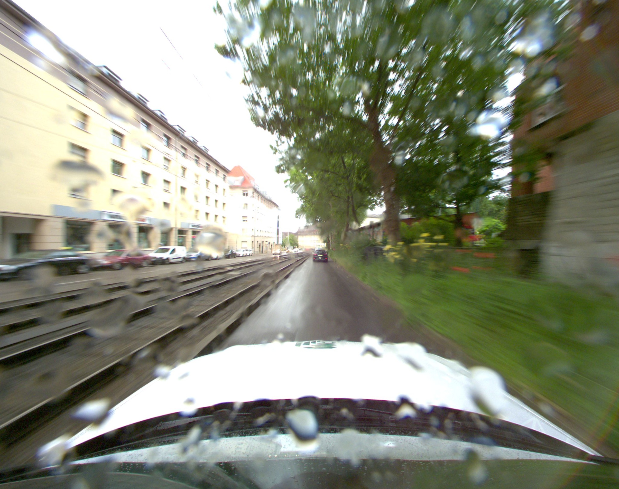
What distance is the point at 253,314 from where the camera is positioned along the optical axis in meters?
6.22

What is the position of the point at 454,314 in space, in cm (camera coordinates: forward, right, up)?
(441, 258, -124)

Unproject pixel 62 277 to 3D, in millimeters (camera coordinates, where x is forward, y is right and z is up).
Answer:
(14342, -14076, -1868)

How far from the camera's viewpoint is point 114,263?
1766 cm

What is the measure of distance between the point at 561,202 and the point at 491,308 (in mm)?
7294

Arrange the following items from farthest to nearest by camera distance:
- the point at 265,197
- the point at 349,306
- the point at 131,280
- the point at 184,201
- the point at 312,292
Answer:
the point at 265,197, the point at 184,201, the point at 131,280, the point at 312,292, the point at 349,306

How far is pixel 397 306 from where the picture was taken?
20.0 ft

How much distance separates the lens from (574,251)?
7154mm

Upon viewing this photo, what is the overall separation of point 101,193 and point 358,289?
2447 cm

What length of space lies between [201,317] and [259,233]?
61180mm

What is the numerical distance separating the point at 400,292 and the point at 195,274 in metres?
12.5

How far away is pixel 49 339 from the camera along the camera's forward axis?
4.78 m

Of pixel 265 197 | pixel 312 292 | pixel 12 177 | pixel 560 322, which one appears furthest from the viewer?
pixel 265 197

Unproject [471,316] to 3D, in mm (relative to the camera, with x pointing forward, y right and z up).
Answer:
(3349, 2201, -966)

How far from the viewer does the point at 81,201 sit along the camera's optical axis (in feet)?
66.9

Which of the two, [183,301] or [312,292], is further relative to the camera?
[312,292]

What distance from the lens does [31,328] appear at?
574cm

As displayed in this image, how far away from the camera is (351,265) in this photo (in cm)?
1610

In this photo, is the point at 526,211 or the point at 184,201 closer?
the point at 526,211

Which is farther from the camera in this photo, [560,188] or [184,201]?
[184,201]

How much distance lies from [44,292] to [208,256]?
22.6 meters

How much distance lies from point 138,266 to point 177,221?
15.3m

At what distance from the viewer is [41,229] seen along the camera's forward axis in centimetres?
1791
